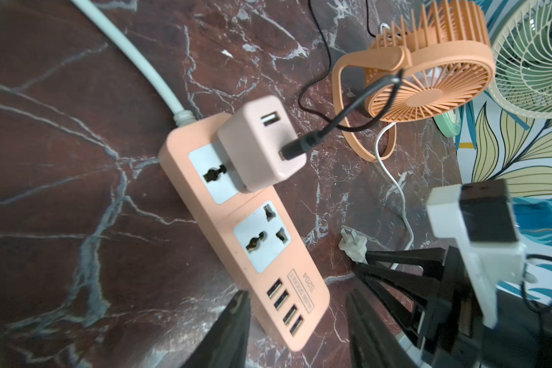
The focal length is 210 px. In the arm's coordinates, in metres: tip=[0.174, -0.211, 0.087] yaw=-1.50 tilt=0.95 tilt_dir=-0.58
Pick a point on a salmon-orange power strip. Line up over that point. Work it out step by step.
Salmon-orange power strip: at (257, 240)
Where the gripper would land: (243, 279)
Offset right in the image ≈ 0.009 m
Offset up in the image ≈ 0.022 m
Image right, in the arm's axes = (cos(yaw), sin(yaw)) = (cos(-1.50), sin(-1.50)) = (0.071, -0.997)
Image up, in the arm's axes = (-sin(yaw), cos(yaw)) = (0.997, 0.071)
Move = offset right × image right + offset up × image up = 0.009 × (0.071, -0.997) + 0.022 × (0.997, 0.071) = (0.023, -0.007) m
Goal = tip + move = (0.174, -0.211) + (0.023, -0.007) = (0.197, -0.218) m
Distance to move = √(0.023² + (-0.007)²) = 0.024 m
Lined up to begin with (within 0.02 m)? 0.024 ≥ 0.02, so no
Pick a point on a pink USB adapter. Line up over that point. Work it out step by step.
Pink USB adapter: at (261, 144)
Where the gripper would land: (243, 279)
Offset right in the image ≈ -0.018 m (measured parallel to the ground, though from here the point appears right of the landing spot)
Offset up in the image ≈ 0.065 m
Image right, in the arm's axes = (cos(yaw), sin(yaw)) = (cos(-1.50), sin(-1.50)) = (0.071, -0.997)
Image up, in the arm's axes = (-sin(yaw), cos(yaw)) = (0.997, 0.071)
Move = offset right × image right + offset up × image up = -0.018 × (0.071, -0.997) + 0.065 × (0.997, 0.071) = (0.064, 0.023) m
Goal = tip + move = (0.174, -0.211) + (0.064, 0.023) = (0.238, -0.188) m
Distance to move = √(0.064² + 0.023²) = 0.068 m
Lined up to begin with (within 0.02 m)? 0.068 ≥ 0.02, so no
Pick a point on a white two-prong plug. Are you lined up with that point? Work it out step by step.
White two-prong plug: at (353, 246)
Where the gripper would land: (243, 279)
Offset right in the image ≈ 0.143 m
Offset up in the image ≈ 0.013 m
Image right, in the arm's axes = (cos(yaw), sin(yaw)) = (cos(-1.50), sin(-1.50)) = (0.071, -0.997)
Image up, in the arm's axes = (-sin(yaw), cos(yaw)) = (0.997, 0.071)
Move = offset right × image right + offset up × image up = 0.143 × (0.071, -0.997) + 0.013 × (0.997, 0.071) = (0.023, -0.142) m
Goal = tip + move = (0.174, -0.211) + (0.023, -0.142) = (0.197, -0.353) m
Distance to move = √(0.023² + (-0.142)²) = 0.144 m
Lined up (within 0.02 m)? 0.144 ≥ 0.02, so no
